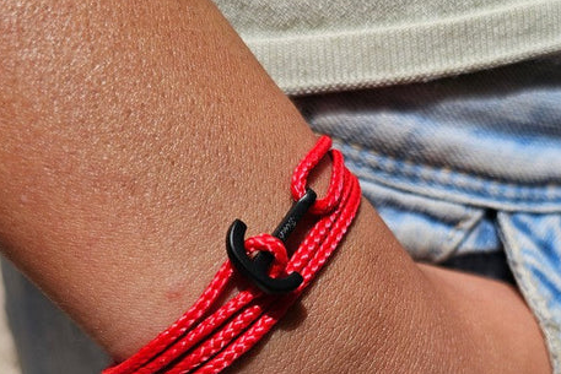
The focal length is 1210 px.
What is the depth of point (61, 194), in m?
0.228
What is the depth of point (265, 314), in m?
0.238
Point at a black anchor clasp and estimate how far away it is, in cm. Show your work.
Location: (266, 258)
Endpoints: (248, 278), (308, 189)
Size in the image = sqrt((308 - 248)^2 + (278 - 189)^2) = 107 px
Actual size: about 2.1 cm
Depth = focal length * actual size / size in the image = 1210 * 2.1 / 107 = 23.7 cm
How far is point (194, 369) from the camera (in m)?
0.238
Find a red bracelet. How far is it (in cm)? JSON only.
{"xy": [254, 302], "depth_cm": 23.7}
